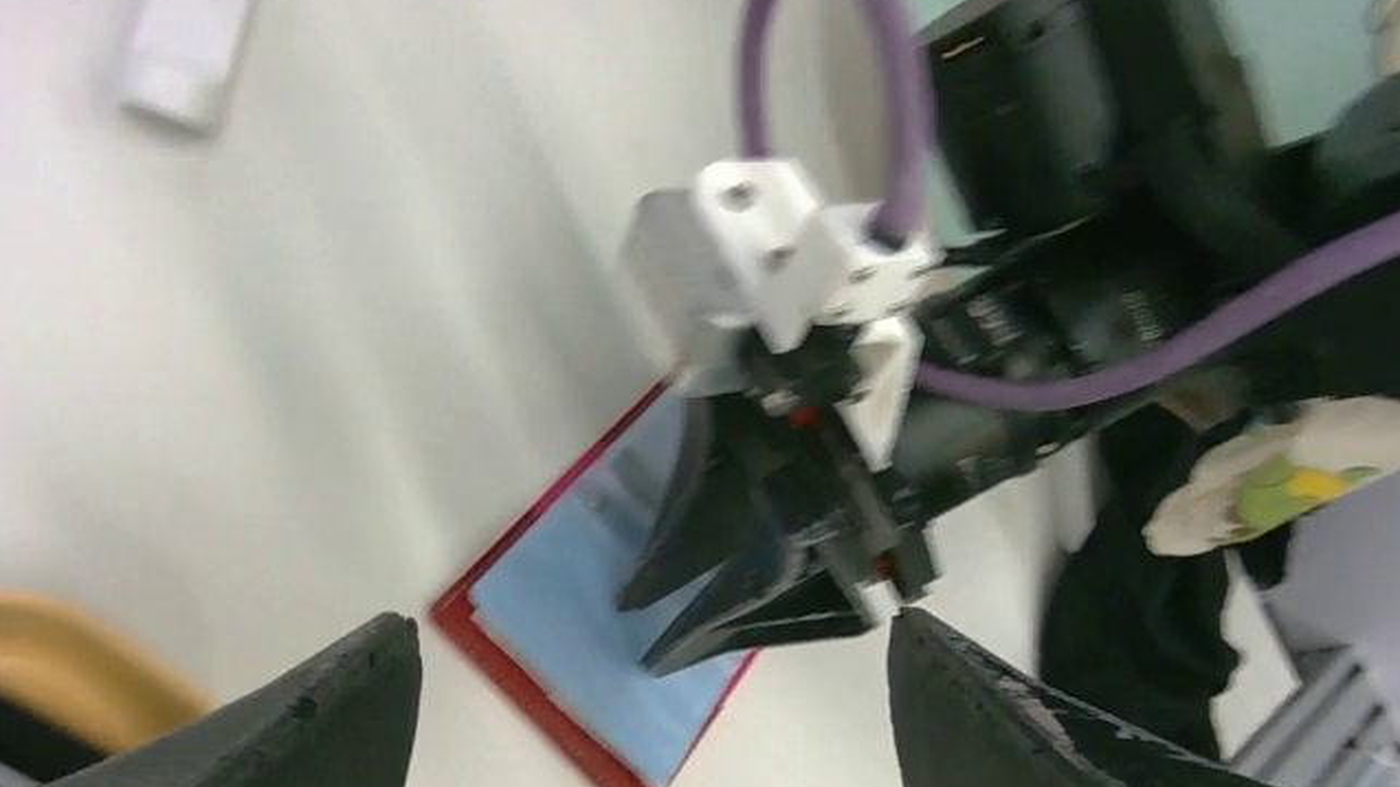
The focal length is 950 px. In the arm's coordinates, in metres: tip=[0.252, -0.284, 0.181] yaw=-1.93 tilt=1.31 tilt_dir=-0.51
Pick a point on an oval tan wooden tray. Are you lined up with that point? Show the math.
Oval tan wooden tray: pixel (23, 645)
Where the gripper would land, going straight down: (374, 767)
Error right in the picture ≈ -0.096 m
Error up in the picture ≈ 0.023 m
Picture right, in the arm's axes = (cos(yaw), sin(yaw)) = (cos(-1.93), sin(-1.93)) = (-0.352, -0.936)
Picture up, in the arm's axes = (-sin(yaw), cos(yaw)) = (0.936, -0.352)
Move = error right · picture right + error up · picture up = -0.096 · (-0.352, -0.936) + 0.023 · (0.936, -0.352) = (0.055, 0.082) m
New position = tip + move = (0.252, -0.284) + (0.055, 0.082) = (0.307, -0.202) m
Distance to move = √(0.055² + 0.082²) = 0.099 m
Lined up (within 0.02 m)? 0.099 ≥ 0.02, so no
